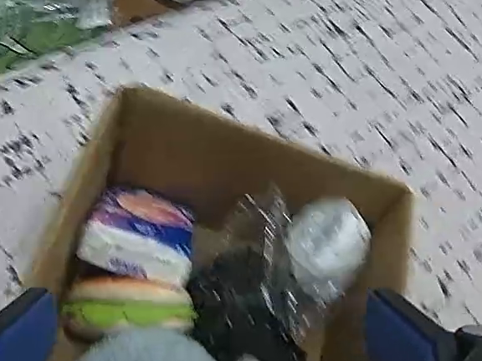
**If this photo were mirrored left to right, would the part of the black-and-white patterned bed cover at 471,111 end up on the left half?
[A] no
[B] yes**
B

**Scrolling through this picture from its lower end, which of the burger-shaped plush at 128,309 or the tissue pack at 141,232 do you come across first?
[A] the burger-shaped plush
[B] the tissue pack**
A

